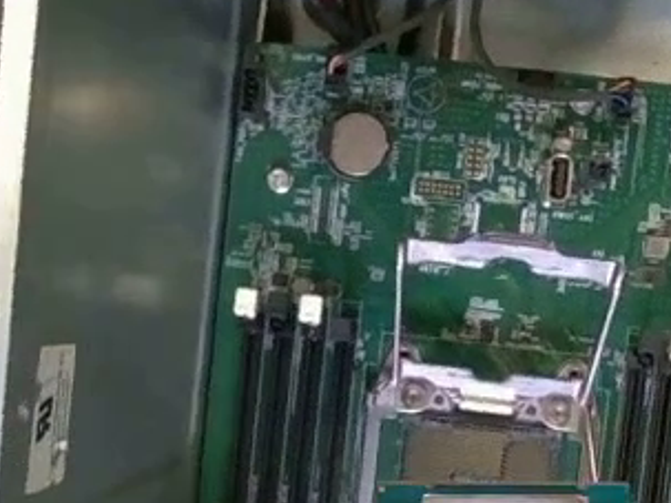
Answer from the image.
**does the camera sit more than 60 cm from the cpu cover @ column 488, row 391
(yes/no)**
no

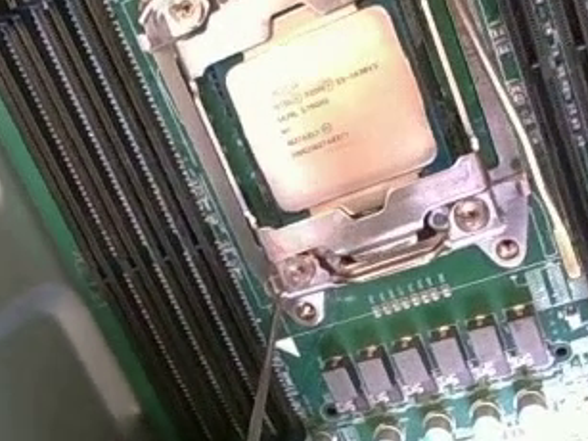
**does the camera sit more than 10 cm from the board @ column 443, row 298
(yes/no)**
yes

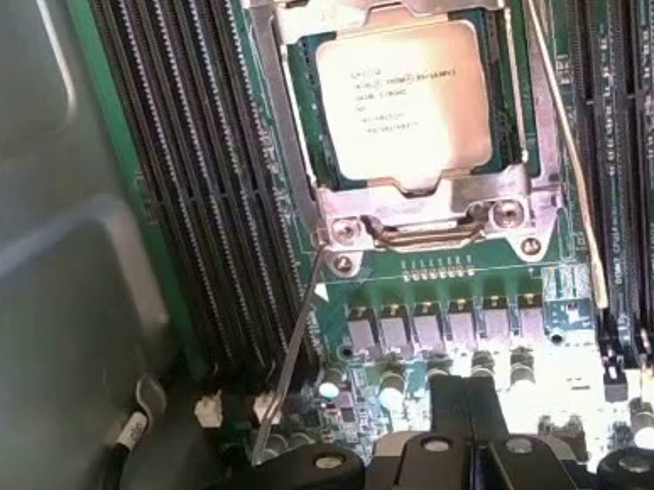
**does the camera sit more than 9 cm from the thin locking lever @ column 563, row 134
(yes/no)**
yes

